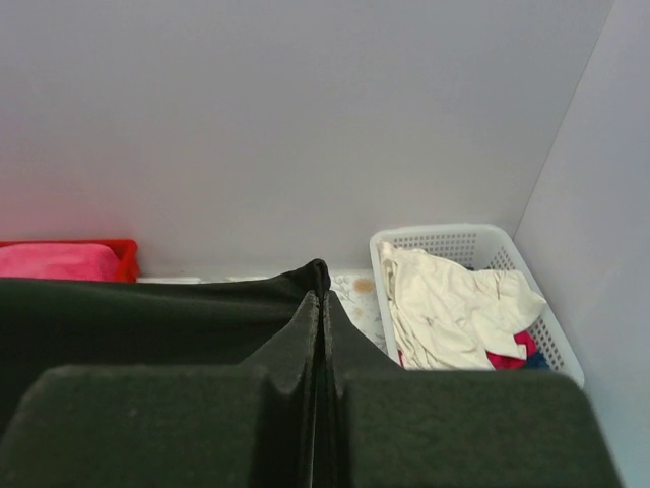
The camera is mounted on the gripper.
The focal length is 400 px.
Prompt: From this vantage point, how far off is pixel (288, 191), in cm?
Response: About 72.3 cm

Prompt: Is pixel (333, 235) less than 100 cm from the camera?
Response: Yes

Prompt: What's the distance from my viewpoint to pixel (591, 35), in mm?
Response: About 529 mm

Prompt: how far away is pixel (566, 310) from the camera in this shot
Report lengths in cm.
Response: About 61.6 cm

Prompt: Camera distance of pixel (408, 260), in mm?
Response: About 704 mm

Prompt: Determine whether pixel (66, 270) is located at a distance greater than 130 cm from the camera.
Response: No

